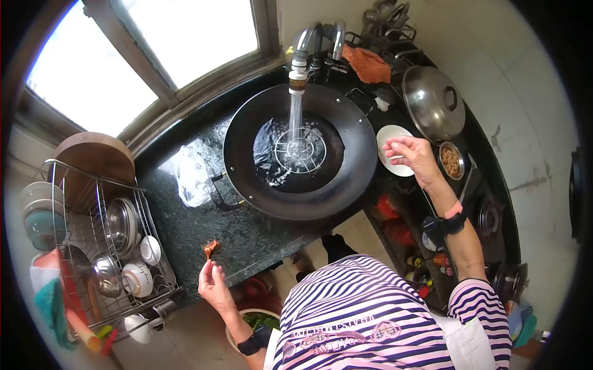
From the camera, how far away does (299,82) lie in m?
0.407

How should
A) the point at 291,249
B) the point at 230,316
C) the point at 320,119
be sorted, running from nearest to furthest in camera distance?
the point at 230,316 → the point at 291,249 → the point at 320,119

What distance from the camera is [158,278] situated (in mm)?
461

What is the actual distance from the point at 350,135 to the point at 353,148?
0.163 feet

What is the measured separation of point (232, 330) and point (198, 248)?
0.968 ft

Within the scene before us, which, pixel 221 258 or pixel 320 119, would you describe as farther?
pixel 320 119

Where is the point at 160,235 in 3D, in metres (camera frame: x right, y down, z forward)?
(-0.469, 0.140, 0.532)

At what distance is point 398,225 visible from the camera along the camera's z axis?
1.091 meters

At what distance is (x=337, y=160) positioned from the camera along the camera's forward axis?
1.992ft

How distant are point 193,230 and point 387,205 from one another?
3.451ft

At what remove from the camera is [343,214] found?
0.571m

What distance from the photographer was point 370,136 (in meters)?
0.524

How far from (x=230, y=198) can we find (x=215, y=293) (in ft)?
0.946

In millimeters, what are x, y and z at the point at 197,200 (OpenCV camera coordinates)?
(-291, 17, 516)

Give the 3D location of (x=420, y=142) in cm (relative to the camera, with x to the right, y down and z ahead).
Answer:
(23.9, -10.1, 29.7)

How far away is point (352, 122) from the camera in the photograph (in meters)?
0.566

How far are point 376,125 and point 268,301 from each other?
3.401ft

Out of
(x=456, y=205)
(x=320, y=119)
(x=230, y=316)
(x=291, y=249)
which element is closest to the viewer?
(x=456, y=205)

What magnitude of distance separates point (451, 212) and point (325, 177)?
0.379m

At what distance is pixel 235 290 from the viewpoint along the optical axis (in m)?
1.022

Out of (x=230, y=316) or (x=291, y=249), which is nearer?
(x=230, y=316)

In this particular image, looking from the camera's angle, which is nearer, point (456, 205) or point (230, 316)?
point (456, 205)

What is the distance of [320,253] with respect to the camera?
1.326m
